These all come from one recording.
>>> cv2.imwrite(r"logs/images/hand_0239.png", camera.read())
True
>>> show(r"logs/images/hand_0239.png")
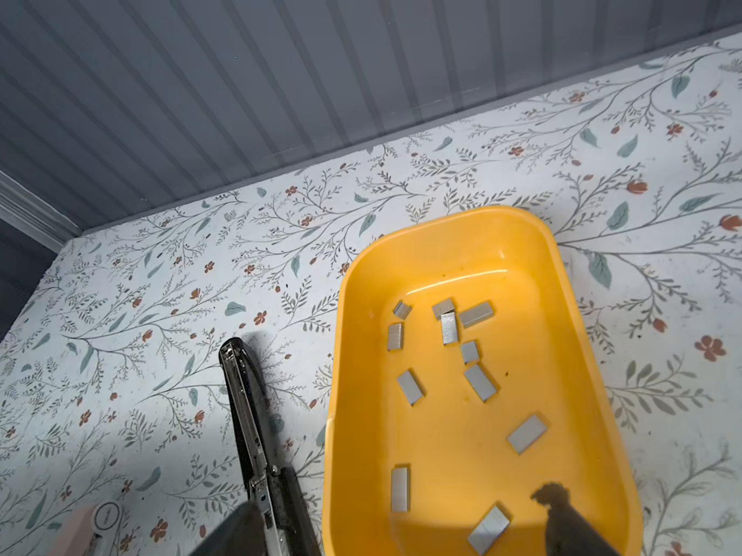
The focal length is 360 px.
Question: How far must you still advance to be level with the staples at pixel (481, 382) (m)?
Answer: The gripper's remaining advance to be level with the staples at pixel (481, 382) is 0.166 metres.

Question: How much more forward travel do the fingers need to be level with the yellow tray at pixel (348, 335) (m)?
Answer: The along-axis distance from the fingertips to the yellow tray at pixel (348, 335) works out to 0.180 metres.

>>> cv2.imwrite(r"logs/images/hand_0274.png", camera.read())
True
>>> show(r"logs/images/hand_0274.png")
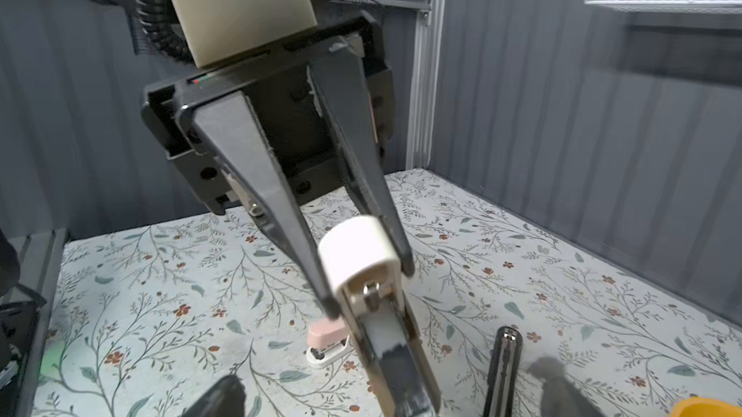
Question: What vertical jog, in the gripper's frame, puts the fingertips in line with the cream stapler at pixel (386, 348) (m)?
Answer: To bring the jaws onto the cream stapler at pixel (386, 348) vertically in the wrist view, the gripper should travel 0.002 metres up.

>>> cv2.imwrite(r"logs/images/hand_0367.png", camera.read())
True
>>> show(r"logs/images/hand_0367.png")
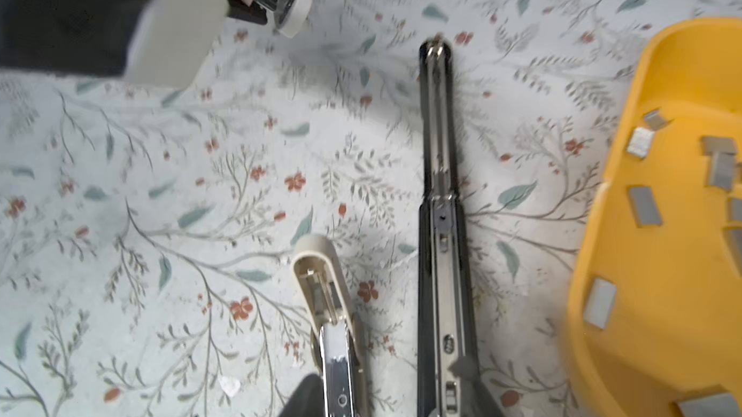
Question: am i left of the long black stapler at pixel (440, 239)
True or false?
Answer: True.

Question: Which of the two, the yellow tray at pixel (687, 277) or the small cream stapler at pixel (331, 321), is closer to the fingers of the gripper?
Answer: In the comparison of the yellow tray at pixel (687, 277) and the small cream stapler at pixel (331, 321), the gripper's nearest is the small cream stapler.

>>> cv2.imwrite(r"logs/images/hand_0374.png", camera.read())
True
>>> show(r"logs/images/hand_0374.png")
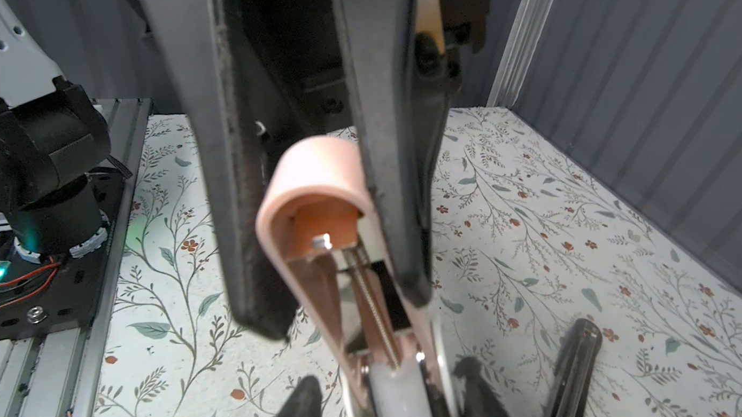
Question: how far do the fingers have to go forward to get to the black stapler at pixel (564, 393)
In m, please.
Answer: Depth-wise, along the approach, the black stapler at pixel (564, 393) lies in front of the fingers by 0.135 metres.

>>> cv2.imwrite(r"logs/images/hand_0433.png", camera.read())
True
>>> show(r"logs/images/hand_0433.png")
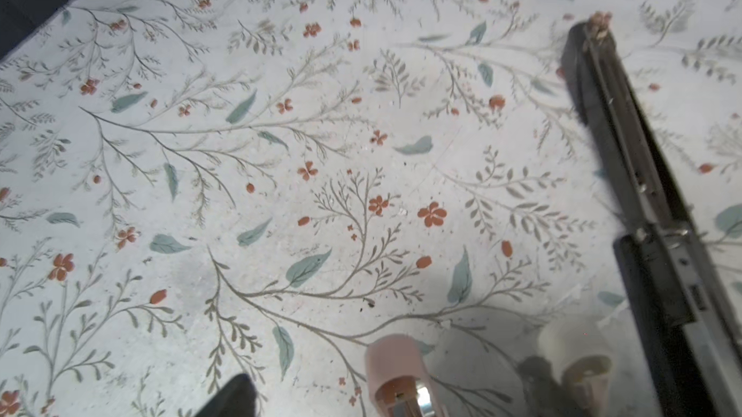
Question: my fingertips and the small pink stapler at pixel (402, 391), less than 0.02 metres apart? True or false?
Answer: False.

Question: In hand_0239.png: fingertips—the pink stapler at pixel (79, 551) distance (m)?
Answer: Measured from the fingertips, the pink stapler at pixel (79, 551) is 0.372 metres away.

